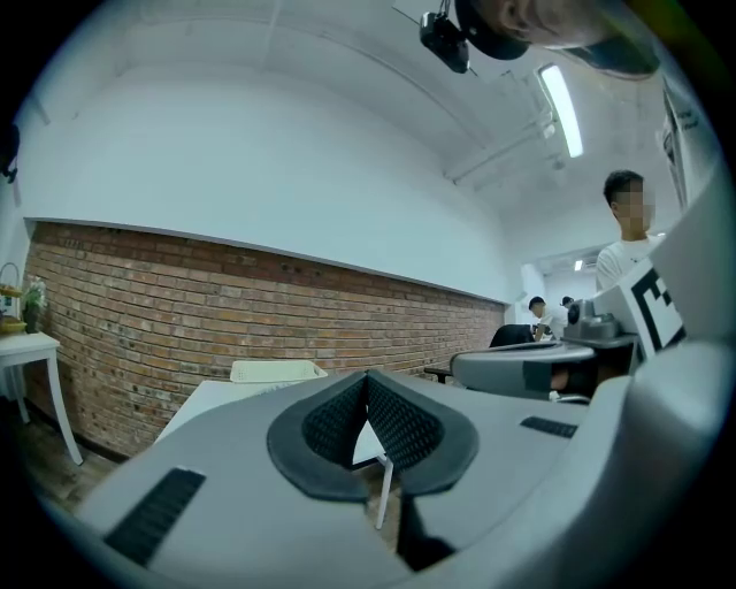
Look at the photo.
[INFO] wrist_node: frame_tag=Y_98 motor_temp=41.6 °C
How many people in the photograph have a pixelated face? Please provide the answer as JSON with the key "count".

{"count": 1}

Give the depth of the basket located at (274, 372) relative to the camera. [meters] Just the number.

0.70

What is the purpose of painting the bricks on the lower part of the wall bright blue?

The bricks are reddish-brown, not blue.

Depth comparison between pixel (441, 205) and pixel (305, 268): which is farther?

pixel (441, 205)

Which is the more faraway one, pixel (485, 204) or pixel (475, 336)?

pixel (485, 204)

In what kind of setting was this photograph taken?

The photograph was taken indoors, in a room with white upper walls and exposed brick below.

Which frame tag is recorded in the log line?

The frame tag recorded in the log line is Y_98.

